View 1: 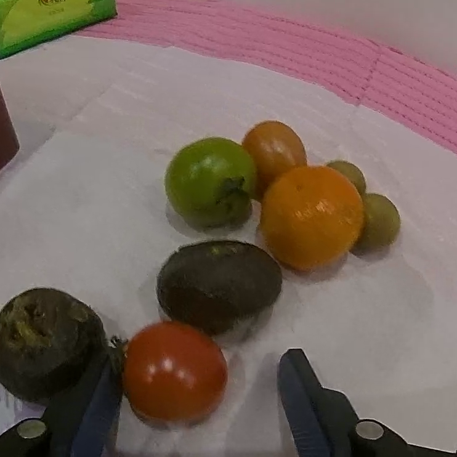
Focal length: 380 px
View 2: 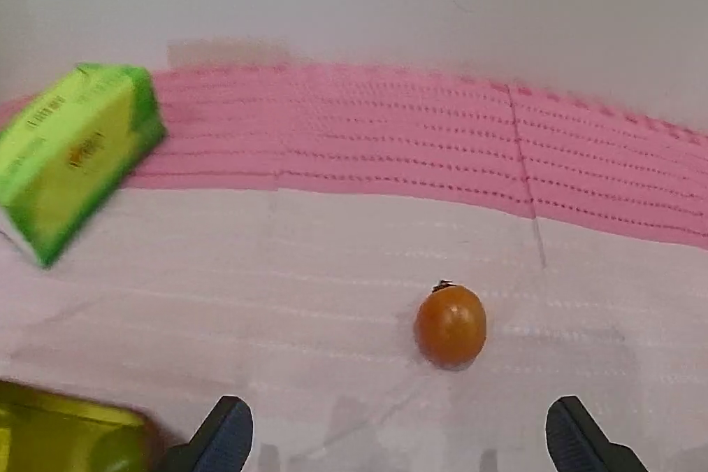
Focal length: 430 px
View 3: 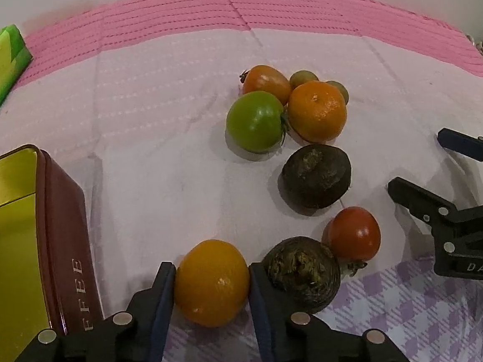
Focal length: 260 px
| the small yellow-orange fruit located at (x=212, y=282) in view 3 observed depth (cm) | 10.0 |
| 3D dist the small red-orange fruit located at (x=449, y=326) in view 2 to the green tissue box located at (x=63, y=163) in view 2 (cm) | 23.8 |
